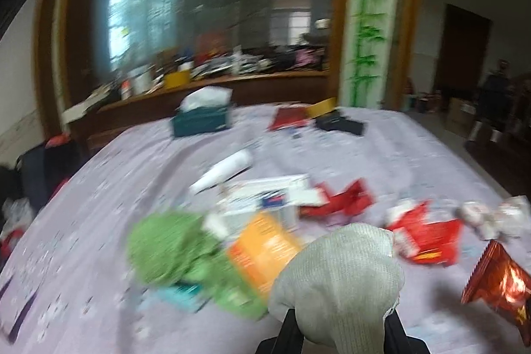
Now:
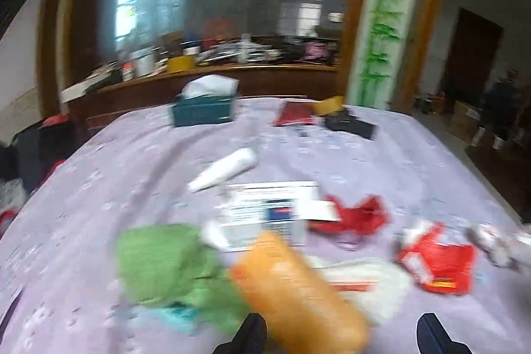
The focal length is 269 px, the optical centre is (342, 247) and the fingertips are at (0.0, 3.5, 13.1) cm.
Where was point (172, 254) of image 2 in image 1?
[176, 237]
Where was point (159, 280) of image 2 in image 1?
[164, 260]
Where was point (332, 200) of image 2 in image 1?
[321, 187]
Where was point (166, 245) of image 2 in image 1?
[170, 229]
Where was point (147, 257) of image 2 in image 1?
[153, 239]
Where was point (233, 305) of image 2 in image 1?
[231, 280]
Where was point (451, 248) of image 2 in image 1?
[436, 225]
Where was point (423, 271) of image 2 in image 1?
[408, 245]
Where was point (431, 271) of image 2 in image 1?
[417, 246]
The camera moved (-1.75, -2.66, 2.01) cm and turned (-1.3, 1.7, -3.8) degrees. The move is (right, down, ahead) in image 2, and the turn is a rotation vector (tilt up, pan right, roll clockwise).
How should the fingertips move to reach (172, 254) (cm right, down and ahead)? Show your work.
Match in image 1: (176, 237)
Lens distortion: too large to triangulate
Depth: about 15.4 cm
Right of the camera: about -11.3 cm
Down from the camera: about 0.5 cm
Offset = (right, down, depth) - fingertips = (-11.3, 0.5, 15.4) - (0.0, 3.5, 13.1) = (-11.3, -3.0, 2.3) cm
Is that point where the fingertips would close? no
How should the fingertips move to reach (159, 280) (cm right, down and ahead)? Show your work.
Match in image 1: (164, 260)
Lens distortion: too large to triangulate
Depth: about 14.9 cm
Right of the camera: about -12.3 cm
Down from the camera: about 2.2 cm
Offset = (right, down, depth) - fingertips = (-12.3, 2.2, 14.9) - (0.0, 3.5, 13.1) = (-12.3, -1.3, 1.8) cm
Is that point where the fingertips would close? no
